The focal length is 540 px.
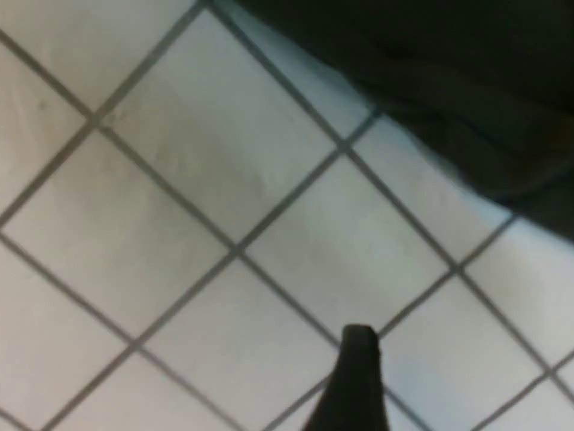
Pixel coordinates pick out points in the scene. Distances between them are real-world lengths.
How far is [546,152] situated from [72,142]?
0.13 m

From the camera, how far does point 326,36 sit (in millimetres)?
140

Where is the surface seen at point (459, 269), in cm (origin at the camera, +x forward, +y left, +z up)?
(16.0, -5.2, -1.6)

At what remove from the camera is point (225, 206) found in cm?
15.5

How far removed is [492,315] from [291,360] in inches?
2.51

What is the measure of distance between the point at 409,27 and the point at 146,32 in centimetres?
6.7

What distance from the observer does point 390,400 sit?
17.1 centimetres

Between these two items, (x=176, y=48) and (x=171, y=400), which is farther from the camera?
(x=171, y=400)

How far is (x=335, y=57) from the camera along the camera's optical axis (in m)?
0.14

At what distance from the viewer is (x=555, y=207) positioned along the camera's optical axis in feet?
0.50

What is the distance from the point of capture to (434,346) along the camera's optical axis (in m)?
0.17

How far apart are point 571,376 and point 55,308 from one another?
6.31 inches

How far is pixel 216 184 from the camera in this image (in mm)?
153

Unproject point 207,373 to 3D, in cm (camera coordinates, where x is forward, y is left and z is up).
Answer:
(16.7, 2.4, -4.8)

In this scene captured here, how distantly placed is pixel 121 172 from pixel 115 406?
0.238ft

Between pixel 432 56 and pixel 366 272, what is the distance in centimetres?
6.3

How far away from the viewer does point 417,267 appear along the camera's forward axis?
0.524 feet

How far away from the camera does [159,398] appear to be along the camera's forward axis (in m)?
0.17

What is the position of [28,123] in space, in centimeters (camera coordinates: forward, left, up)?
(14.7, 6.7, 2.4)
